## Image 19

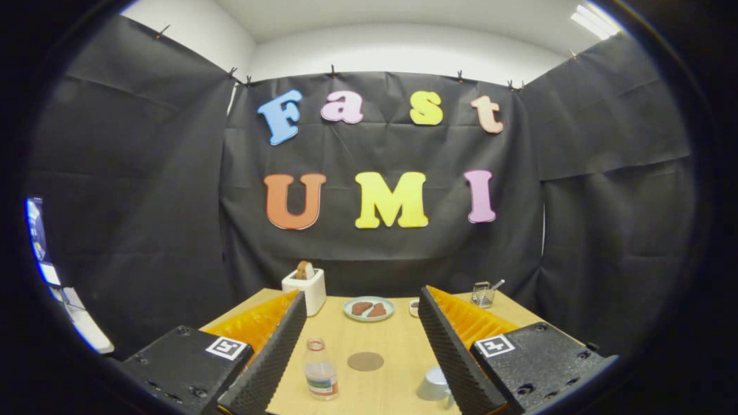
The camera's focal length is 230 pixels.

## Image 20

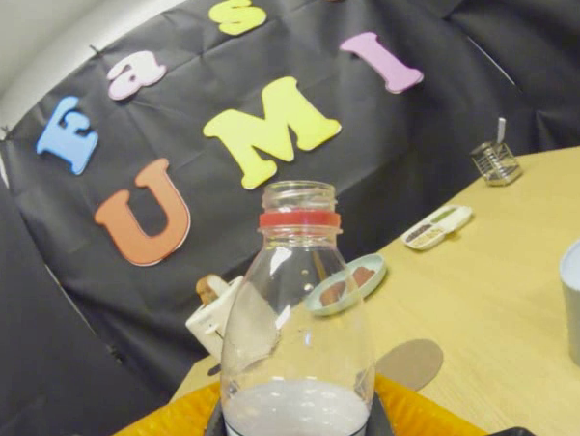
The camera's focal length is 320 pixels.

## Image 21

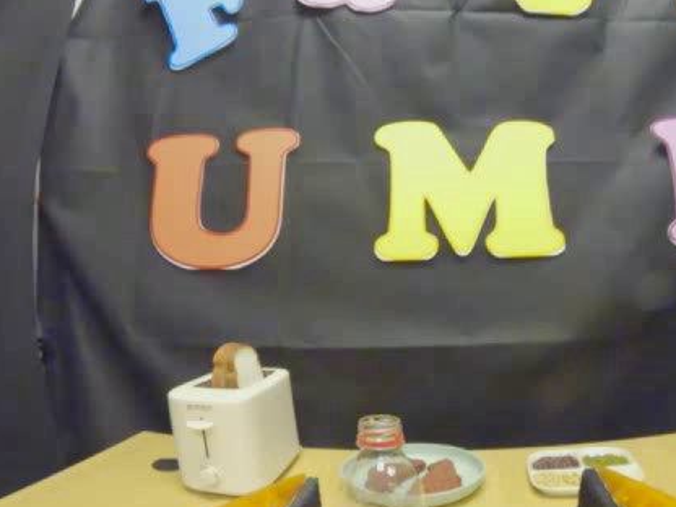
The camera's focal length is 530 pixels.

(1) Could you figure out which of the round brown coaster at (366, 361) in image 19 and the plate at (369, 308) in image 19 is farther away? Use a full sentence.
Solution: Checking the round brown coaster at (366, 361) in image 19 against the plate at (369, 308) in image 19, the farther from the camera turns out to be the plate.
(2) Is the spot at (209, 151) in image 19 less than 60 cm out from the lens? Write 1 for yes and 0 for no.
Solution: 0
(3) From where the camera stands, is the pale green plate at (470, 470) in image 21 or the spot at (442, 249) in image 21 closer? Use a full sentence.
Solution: Of the spot at (442, 249) in image 21 and the pale green plate at (470, 470) in image 21, the one nearer the lens is the pale green plate at (470, 470) in image 21.
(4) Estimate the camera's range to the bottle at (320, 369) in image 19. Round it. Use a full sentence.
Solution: The bottle at (320, 369) in image 19 appears at a camera distance of 28 cm.
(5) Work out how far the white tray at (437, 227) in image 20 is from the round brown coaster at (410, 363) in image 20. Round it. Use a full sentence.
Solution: The white tray at (437, 227) in image 20 and the round brown coaster at (410, 363) in image 20 sit about 44 cm from each other.
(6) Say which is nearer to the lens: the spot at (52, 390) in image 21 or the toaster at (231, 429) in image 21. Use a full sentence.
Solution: For the spot at (52, 390) in image 21 versus the toaster at (231, 429) in image 21, closer to the camera is the toaster at (231, 429) in image 21.
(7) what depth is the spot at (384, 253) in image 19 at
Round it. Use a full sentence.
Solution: The spot at (384, 253) in image 19 appears at a camera distance of 104 cm.
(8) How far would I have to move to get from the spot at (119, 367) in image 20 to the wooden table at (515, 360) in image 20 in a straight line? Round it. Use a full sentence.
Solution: distance from the spot at (119, 367) in image 20 to the wooden table at (515, 360) in image 20 is roughly 102 cm
